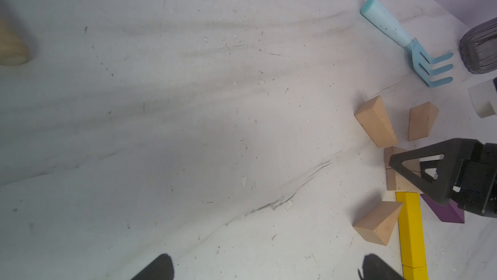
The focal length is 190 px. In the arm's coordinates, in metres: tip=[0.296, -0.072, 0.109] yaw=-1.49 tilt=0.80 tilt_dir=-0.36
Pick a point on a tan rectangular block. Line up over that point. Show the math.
Tan rectangular block: at (399, 184)
Spot straight below the gripper: (228, 238)
Gap right in the image ≈ 0.232 m
Gap up in the image ≈ 0.053 m
Image right, in the arm's axes = (cos(yaw), sin(yaw)) = (cos(-1.49), sin(-1.49)) = (0.081, -0.997)
Image up, in the arm's axes = (-sin(yaw), cos(yaw)) = (0.997, 0.081)
Move = gap right × image right + gap up × image up = 0.232 × (0.081, -0.997) + 0.053 × (0.997, 0.081) = (0.072, -0.227) m
Target = tip + move = (0.296, -0.072) + (0.072, -0.227) = (0.368, -0.299) m
Length of the move = √(0.072² + (-0.227)²) = 0.238 m
Lined up before the move (within 0.02 m)? 0.238 ≥ 0.02, so no
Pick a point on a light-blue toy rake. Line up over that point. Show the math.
Light-blue toy rake: at (374, 11)
Spot straight below the gripper: (228, 238)
Gap right in the image ≈ 0.211 m
Gap up in the image ≈ 0.307 m
Image right, in the arm's axes = (cos(yaw), sin(yaw)) = (cos(-1.49), sin(-1.49)) = (0.081, -0.997)
Image up, in the arm's axes = (-sin(yaw), cos(yaw)) = (0.997, 0.081)
Move = gap right × image right + gap up × image up = 0.211 × (0.081, -0.997) + 0.307 × (0.997, 0.081) = (0.323, -0.185) m
Target = tip + move = (0.296, -0.072) + (0.323, -0.185) = (0.619, -0.257) m
Length of the move = √(0.323² + (-0.185)²) = 0.372 m
Lined up before the move (within 0.02 m)? 0.372 ≥ 0.02, so no
